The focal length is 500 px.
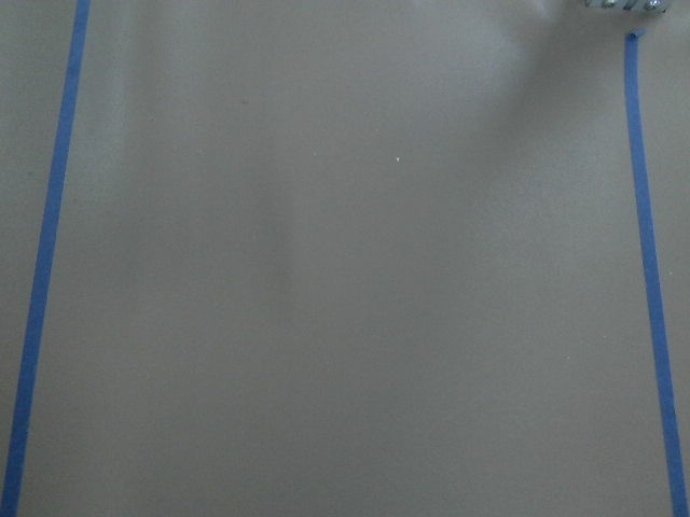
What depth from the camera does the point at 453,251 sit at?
33.2cm

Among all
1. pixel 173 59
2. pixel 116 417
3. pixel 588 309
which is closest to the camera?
pixel 116 417

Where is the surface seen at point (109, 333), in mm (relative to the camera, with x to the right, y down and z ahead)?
(-148, 46, 314)

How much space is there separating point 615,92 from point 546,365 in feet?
0.67

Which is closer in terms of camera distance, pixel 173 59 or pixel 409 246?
pixel 409 246

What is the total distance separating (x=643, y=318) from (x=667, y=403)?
0.180 ft

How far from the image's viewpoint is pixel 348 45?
0.36m

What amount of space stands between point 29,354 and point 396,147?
27.1 centimetres

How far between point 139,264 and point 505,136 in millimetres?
261

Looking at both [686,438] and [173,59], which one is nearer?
[686,438]

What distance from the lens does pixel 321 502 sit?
0.980 ft

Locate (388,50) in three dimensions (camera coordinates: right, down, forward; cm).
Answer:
(3.1, -15.2, 36.0)

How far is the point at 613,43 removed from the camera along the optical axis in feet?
1.20

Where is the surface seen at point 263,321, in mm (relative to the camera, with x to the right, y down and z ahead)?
(-52, 39, 319)

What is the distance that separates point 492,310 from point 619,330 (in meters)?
0.08

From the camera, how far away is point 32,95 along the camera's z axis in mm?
344

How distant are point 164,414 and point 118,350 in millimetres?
49

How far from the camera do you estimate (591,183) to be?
0.34m

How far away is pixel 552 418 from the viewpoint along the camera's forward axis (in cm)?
31.2

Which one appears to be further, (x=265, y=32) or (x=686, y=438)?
(x=265, y=32)

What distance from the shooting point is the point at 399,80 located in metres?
0.35

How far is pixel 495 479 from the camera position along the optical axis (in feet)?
1.00

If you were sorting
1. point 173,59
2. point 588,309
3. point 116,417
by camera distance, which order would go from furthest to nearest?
point 173,59 → point 588,309 → point 116,417
